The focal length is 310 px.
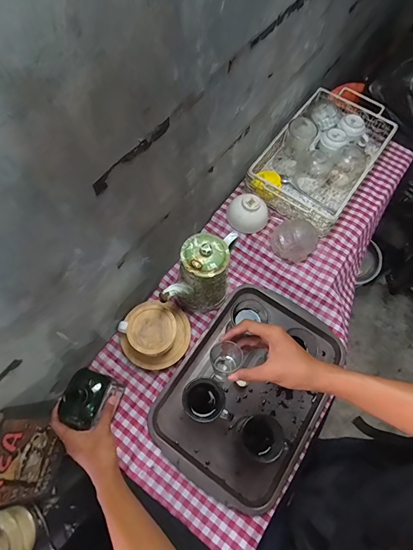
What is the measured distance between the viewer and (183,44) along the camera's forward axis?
36.8 centimetres

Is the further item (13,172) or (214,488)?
(214,488)

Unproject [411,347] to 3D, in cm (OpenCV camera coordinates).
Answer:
(100.1, 35.5, 152.4)

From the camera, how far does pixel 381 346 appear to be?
1.498 m

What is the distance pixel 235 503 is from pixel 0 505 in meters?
0.405

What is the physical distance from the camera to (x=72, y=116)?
11.62 inches

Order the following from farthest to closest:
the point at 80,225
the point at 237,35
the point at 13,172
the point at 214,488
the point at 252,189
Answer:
the point at 252,189 > the point at 214,488 > the point at 237,35 > the point at 80,225 > the point at 13,172

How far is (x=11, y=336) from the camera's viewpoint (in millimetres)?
417

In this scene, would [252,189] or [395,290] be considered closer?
[252,189]

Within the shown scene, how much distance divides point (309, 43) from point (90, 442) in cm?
91.2

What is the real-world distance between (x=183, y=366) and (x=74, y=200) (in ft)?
1.514

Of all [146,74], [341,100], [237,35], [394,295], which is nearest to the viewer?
[146,74]

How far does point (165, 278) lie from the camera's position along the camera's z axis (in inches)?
30.79

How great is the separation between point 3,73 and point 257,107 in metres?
0.570

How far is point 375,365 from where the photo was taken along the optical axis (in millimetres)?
1483

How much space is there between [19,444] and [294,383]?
1.517ft

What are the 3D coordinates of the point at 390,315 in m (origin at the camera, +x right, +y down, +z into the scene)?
(0.935, 0.204, 1.583)

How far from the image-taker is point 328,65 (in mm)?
947

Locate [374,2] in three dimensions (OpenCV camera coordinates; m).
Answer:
(0.604, -0.980, 1.122)

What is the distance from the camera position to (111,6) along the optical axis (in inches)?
10.41

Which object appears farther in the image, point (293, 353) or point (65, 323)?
point (65, 323)

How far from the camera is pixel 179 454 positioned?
2.074 feet

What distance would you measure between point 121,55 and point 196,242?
348 mm
